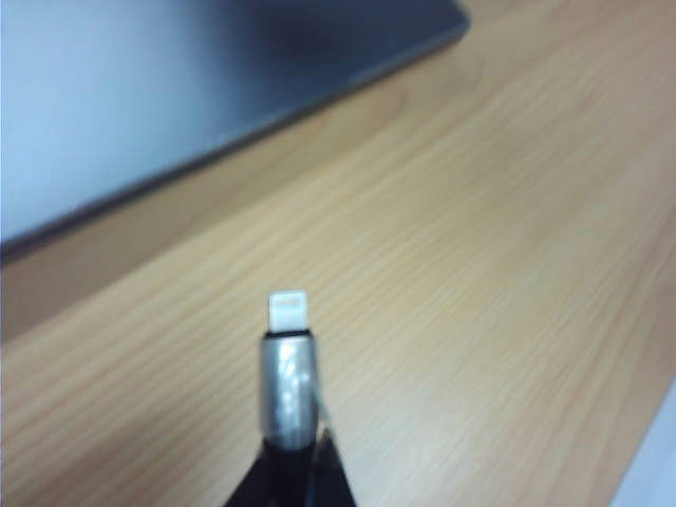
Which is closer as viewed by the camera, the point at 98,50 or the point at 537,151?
the point at 98,50

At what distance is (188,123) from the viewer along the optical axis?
160mm

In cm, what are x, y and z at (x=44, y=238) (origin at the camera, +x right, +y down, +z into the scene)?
(-8.6, -0.5, 13.7)

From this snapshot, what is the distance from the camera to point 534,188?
0.821 ft

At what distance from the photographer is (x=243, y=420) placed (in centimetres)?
15.2

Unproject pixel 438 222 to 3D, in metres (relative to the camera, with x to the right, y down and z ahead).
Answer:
(0.041, -0.015, 0.215)

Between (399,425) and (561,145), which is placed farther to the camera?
(561,145)

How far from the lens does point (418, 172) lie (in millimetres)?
221

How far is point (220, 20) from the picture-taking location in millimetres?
181

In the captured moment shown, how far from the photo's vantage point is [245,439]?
15.0 centimetres

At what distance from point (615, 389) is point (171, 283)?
7.84 inches

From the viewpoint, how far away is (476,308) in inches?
8.12

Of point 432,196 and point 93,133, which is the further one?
point 432,196

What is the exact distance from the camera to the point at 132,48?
16.1 cm

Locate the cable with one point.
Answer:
(287,393)

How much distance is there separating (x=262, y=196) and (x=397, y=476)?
112 mm

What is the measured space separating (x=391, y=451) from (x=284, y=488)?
9.4cm

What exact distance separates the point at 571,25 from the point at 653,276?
7.05 inches
